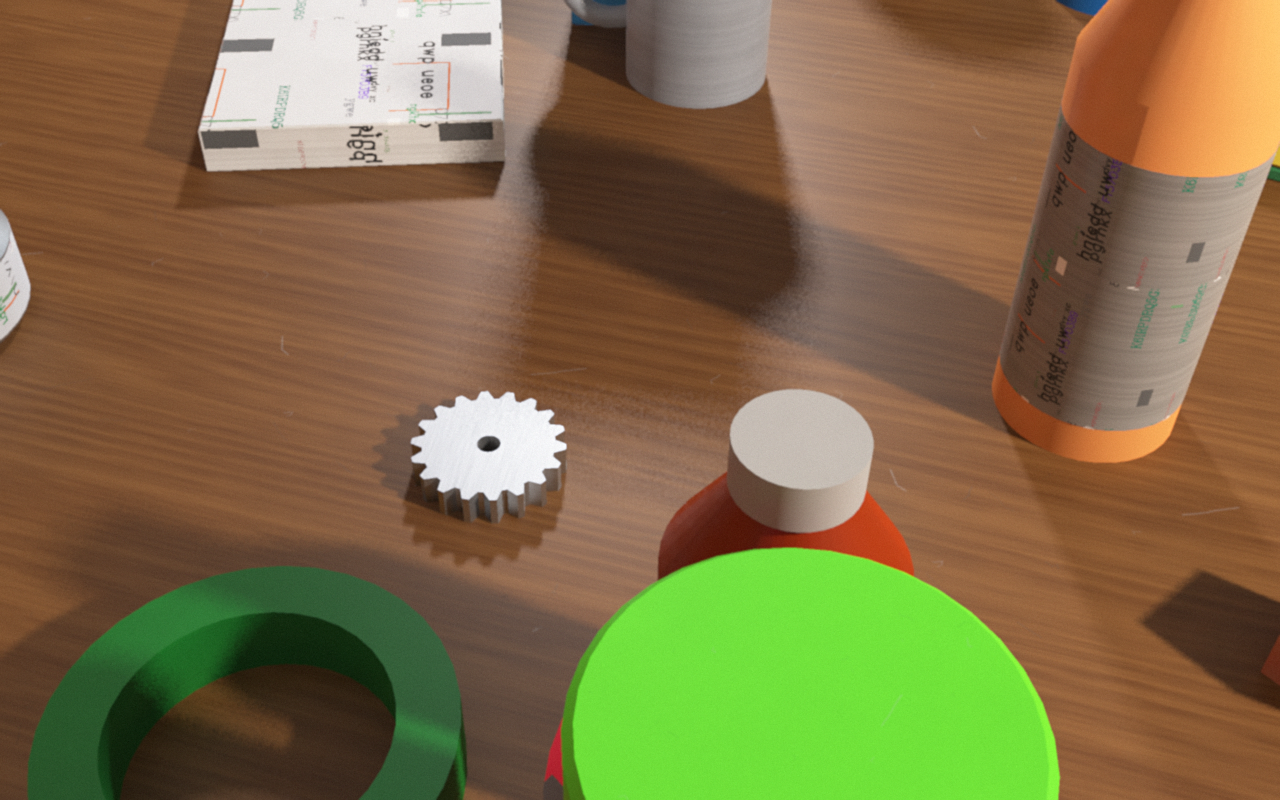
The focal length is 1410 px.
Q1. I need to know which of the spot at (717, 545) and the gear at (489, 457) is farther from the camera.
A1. The gear at (489, 457) is further away.

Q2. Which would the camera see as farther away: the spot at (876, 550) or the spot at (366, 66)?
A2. The spot at (366, 66) lies farther out.

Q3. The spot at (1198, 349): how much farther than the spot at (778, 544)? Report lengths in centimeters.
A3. Looks like 15.9 centimetres.

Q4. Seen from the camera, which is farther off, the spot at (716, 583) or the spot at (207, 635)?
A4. the spot at (207, 635)

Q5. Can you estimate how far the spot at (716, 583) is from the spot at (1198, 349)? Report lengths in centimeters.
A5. About 26.9 centimetres apart.

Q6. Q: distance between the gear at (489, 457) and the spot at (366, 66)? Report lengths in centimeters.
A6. roughly 24.3 centimetres

